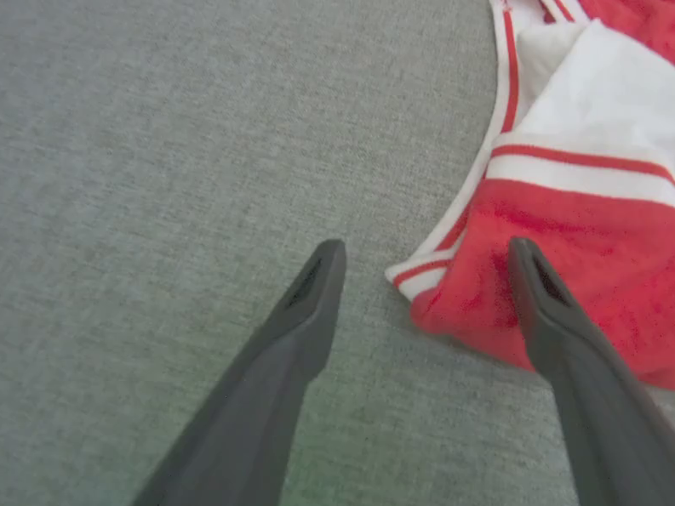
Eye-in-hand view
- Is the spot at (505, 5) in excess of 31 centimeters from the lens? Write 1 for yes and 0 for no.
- 0
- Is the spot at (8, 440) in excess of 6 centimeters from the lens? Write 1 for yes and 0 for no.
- 1
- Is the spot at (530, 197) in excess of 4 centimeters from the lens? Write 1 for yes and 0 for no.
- 1
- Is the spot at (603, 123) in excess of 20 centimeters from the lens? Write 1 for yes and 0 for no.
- 0
